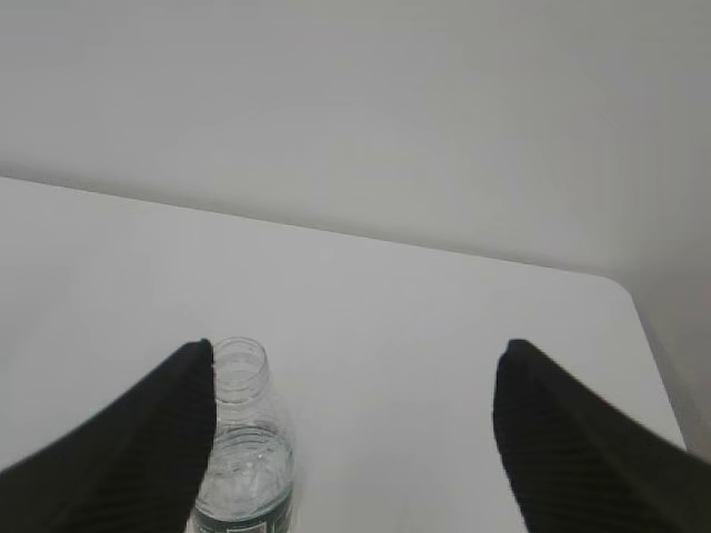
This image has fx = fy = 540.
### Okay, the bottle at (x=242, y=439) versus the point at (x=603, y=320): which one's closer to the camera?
The bottle at (x=242, y=439)

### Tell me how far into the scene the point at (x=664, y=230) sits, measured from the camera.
56.6 cm

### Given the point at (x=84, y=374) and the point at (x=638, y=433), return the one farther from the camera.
The point at (x=84, y=374)

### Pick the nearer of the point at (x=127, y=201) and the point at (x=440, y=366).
The point at (x=440, y=366)

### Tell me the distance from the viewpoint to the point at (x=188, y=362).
10.4 cm

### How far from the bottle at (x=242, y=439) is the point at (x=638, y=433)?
23.0 cm

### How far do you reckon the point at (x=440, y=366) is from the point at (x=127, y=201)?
40.3 cm

